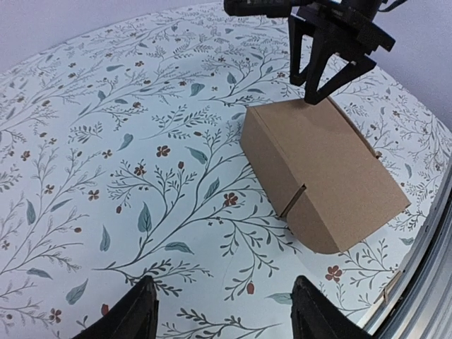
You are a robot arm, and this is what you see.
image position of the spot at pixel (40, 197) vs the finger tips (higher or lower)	higher
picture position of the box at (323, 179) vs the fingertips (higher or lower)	higher
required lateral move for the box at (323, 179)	right
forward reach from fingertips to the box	110 millimetres
